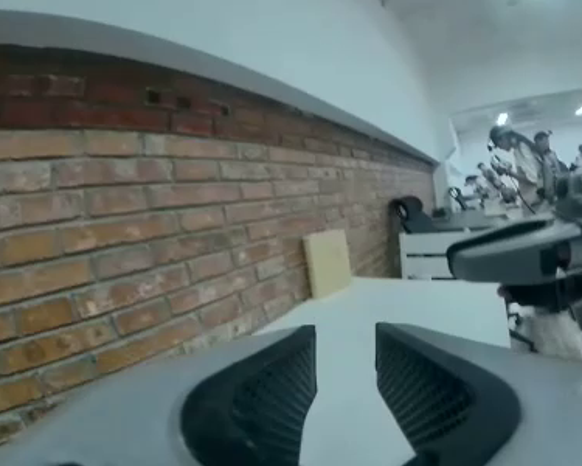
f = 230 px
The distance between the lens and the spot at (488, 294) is 20 inches.
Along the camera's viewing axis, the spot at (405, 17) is 71 inches out.
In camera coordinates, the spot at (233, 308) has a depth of 24 inches.
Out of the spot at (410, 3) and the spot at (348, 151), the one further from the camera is the spot at (410, 3).
